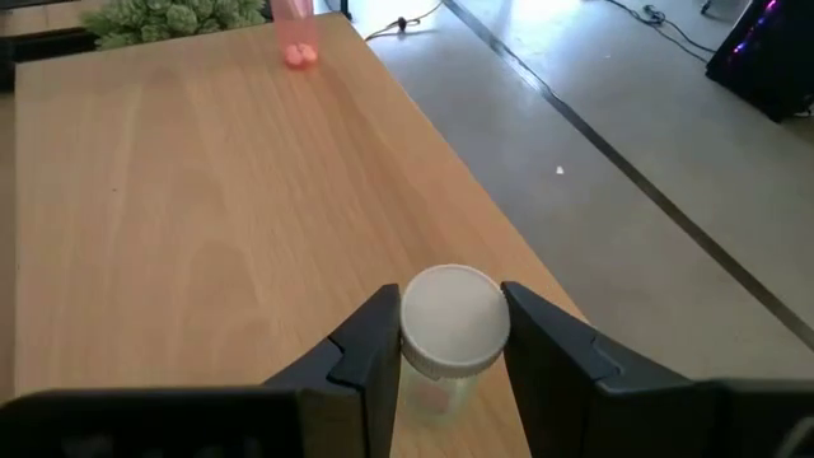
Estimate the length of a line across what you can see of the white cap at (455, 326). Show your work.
True span ≈ 2.5 cm
Edge pixels: (455, 265), (455, 377)
Apparent span = 377 - 265 = 112 px
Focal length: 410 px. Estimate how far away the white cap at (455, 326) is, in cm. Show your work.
Depth = focal length × true span / apparent span = 410 × 2.5 / 112 = 9.2 cm
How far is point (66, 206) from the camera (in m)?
0.176
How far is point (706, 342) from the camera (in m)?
1.204
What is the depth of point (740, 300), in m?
1.306
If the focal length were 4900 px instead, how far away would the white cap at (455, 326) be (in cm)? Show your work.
Depth = focal length × true span / apparent span = 4900 × 2.5 / 112 = 109.4 cm
